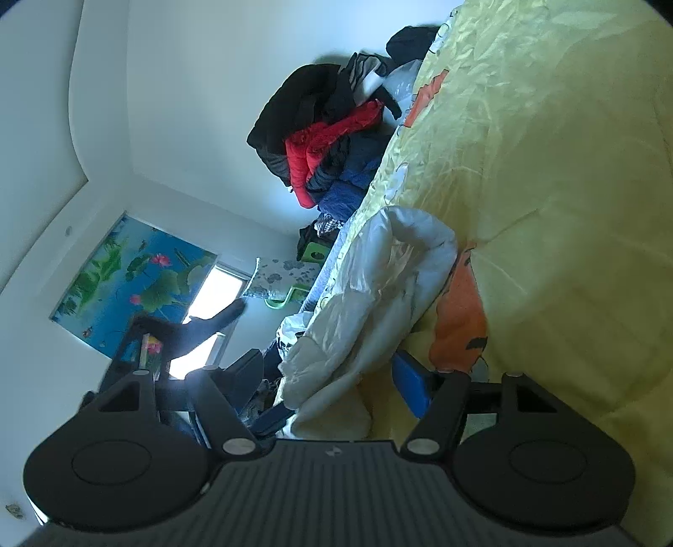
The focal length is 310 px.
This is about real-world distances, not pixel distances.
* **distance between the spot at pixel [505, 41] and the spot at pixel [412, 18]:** 165 centimetres.
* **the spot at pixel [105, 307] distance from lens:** 205 centimetres.
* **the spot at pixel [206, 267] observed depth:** 255 centimetres.
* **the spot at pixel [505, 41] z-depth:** 17 centimetres.
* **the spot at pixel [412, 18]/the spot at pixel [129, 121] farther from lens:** The spot at pixel [129, 121].
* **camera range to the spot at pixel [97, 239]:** 227 centimetres.
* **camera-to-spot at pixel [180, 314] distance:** 227 centimetres.
